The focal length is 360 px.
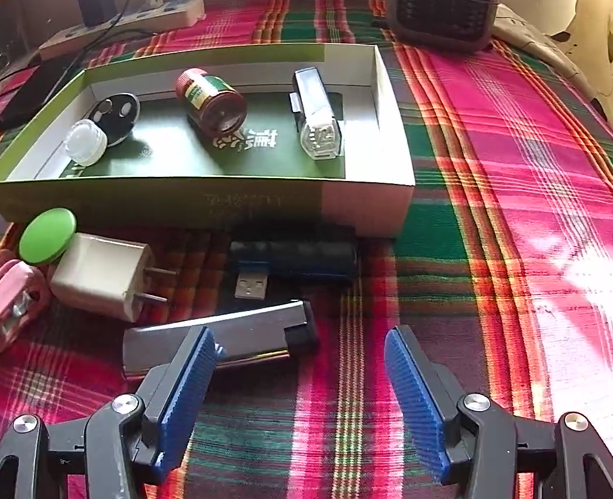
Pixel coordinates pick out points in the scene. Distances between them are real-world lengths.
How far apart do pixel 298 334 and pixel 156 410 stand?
0.07 metres

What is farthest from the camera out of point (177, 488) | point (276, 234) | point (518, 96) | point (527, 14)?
point (527, 14)

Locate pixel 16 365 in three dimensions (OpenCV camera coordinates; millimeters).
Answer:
(-139, 57, 124)

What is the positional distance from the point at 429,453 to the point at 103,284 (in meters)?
0.13

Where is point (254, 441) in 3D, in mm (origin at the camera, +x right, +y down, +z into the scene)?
(-18, 68, 114)

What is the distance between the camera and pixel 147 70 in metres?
0.24

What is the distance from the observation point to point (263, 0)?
0.43 metres

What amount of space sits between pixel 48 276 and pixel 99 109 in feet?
0.44

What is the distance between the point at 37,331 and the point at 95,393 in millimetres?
50

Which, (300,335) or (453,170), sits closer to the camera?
(300,335)

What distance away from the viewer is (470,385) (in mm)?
124

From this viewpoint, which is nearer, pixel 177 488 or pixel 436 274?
pixel 177 488

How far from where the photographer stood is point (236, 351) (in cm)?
12.6

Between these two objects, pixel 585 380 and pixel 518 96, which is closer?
pixel 585 380

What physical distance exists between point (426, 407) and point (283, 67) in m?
0.24

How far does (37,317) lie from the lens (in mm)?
141

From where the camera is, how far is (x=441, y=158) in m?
0.20

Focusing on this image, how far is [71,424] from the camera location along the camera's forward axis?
0.07m

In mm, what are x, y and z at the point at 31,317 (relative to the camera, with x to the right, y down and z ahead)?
(-135, 35, 137)

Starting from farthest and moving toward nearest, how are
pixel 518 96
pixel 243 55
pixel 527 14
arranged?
1. pixel 527 14
2. pixel 518 96
3. pixel 243 55

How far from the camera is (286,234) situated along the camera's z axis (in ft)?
0.50

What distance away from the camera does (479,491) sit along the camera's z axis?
0.05 metres

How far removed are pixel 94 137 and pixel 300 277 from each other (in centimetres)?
16.1
